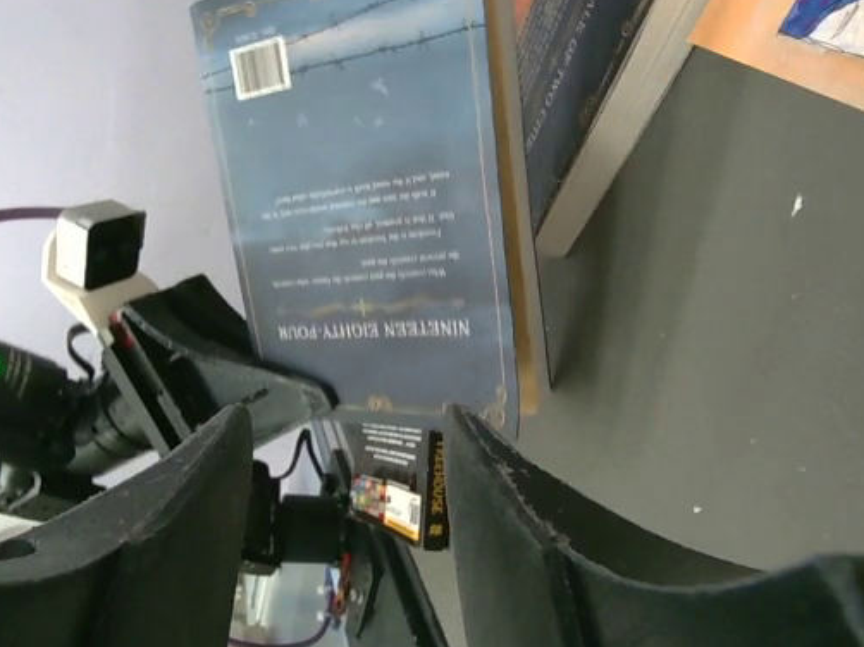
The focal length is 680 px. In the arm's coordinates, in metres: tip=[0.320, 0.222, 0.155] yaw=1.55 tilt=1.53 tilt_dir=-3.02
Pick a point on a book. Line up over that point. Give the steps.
Book: pixel (814, 0)
Spot straight below the gripper: (834, 478)
Offset right in the picture ≈ 0.058 m (as if seen from straight overhead; perspective puts the point's pixel left of the landing spot)
Offset up in the picture ≈ 0.128 m
Picture right, in the arm's axes = (cos(yaw), sin(yaw)) = (cos(1.55), sin(1.55)) = (0.021, 1.000)
Picture up, in the arm's axes = (-sin(yaw), cos(yaw)) = (-1.000, 0.021)
Move = offset right × picture right + offset up × picture up = 0.058 × (0.021, 1.000) + 0.128 × (-1.000, 0.021) = (-0.127, 0.061) m
Goal = tip + move = (0.320, 0.222) + (-0.127, 0.061) = (0.193, 0.283) m
Distance to move = √((-0.127)² + 0.061²) = 0.141 m
Already lined up (within 0.02 m)? 0.141 ≥ 0.02, so no
